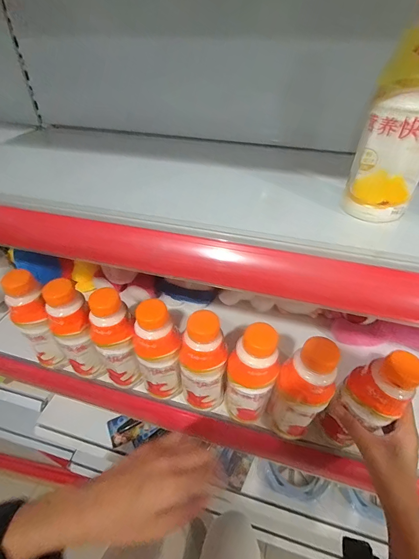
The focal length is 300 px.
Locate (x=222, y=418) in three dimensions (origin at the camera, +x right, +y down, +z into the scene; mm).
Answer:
(21, 223, 476)

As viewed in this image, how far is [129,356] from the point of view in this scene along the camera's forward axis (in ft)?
1.468

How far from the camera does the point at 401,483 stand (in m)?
0.323

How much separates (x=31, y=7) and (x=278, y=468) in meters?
1.075

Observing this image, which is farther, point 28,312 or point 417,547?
point 28,312

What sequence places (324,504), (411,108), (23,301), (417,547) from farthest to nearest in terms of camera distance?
(324,504), (23,301), (417,547), (411,108)

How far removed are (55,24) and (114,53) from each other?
0.131 metres

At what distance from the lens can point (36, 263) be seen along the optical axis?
0.603 meters

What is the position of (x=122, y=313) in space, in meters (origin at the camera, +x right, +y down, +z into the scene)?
(-0.120, 0.047, 0.406)

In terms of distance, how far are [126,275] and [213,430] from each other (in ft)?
1.127

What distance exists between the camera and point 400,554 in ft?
1.004

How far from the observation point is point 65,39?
0.605m

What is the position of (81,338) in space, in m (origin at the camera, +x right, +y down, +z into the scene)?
(-0.191, 0.087, 0.441)

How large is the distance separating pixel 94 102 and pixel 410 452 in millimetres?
888

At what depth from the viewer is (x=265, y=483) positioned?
0.693 metres

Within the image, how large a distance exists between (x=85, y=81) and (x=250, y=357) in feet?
2.327

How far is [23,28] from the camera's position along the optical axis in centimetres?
53.9

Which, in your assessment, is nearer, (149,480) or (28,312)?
(149,480)

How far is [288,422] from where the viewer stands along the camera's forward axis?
417 mm

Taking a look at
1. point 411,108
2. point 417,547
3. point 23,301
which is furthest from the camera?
point 23,301

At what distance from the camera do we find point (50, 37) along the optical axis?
0.584 m

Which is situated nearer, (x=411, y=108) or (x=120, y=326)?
(x=411, y=108)

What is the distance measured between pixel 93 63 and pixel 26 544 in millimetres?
829
